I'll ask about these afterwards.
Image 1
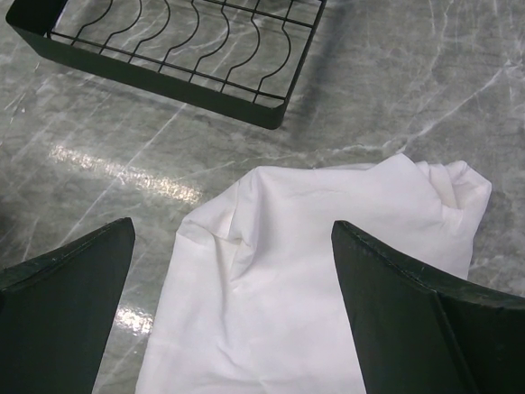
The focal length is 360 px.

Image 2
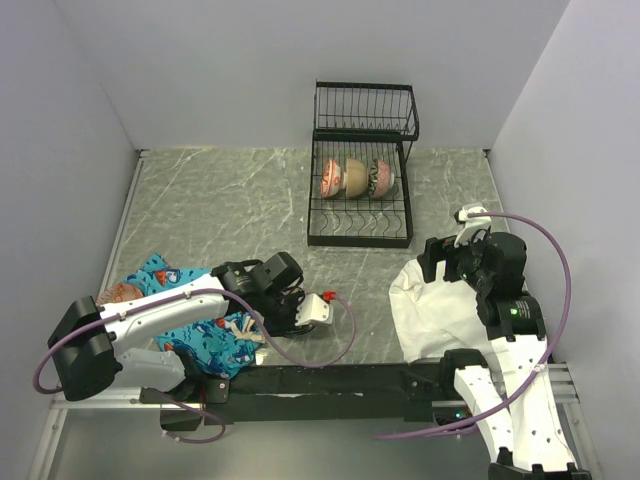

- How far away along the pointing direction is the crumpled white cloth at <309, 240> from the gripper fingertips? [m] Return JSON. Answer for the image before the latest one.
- {"value_m": 0.095}
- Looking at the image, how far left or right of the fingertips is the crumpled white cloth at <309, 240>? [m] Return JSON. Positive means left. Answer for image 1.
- {"left_m": -0.068}
